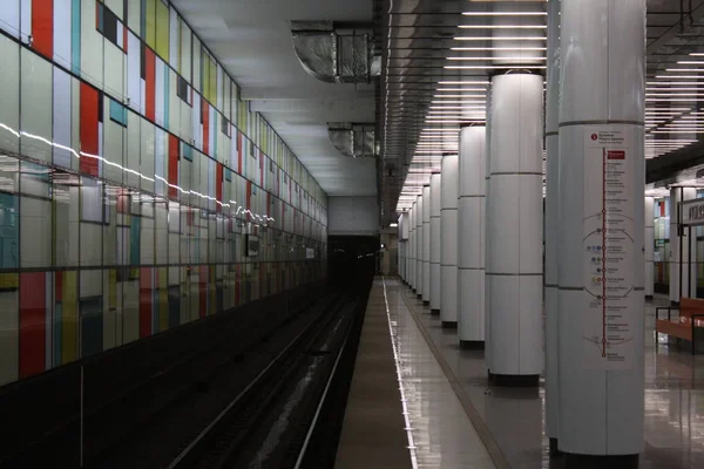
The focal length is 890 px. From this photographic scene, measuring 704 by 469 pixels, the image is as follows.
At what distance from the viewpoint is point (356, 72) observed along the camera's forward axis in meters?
20.7

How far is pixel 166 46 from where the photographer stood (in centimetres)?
1908

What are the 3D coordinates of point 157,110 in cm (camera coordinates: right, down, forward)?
(-402, -256, 1847)

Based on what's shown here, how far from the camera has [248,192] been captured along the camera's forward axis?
30.4 meters

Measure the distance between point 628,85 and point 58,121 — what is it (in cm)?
859

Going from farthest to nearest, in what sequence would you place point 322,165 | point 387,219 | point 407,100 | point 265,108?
point 387,219
point 322,165
point 265,108
point 407,100

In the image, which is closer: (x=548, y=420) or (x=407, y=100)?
(x=548, y=420)

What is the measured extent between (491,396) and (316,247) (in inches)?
1859

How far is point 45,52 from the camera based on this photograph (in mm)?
12461

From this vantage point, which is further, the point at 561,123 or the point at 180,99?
the point at 180,99

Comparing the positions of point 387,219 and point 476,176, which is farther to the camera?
point 387,219

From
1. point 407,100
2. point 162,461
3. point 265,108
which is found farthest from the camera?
point 265,108

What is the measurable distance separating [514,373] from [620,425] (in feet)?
19.7

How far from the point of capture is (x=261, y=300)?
3316cm

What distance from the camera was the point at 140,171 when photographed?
56.1 ft

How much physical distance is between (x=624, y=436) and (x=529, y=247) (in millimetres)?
6333

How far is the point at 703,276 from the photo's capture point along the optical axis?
115 ft

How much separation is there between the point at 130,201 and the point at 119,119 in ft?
5.18

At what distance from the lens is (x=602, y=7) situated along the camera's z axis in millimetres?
7453

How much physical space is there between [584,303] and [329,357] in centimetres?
1758

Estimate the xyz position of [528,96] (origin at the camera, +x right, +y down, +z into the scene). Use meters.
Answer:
(2.66, -2.08, 13.45)

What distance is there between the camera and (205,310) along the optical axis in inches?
920

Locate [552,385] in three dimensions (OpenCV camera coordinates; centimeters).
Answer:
(193, 146, 862)
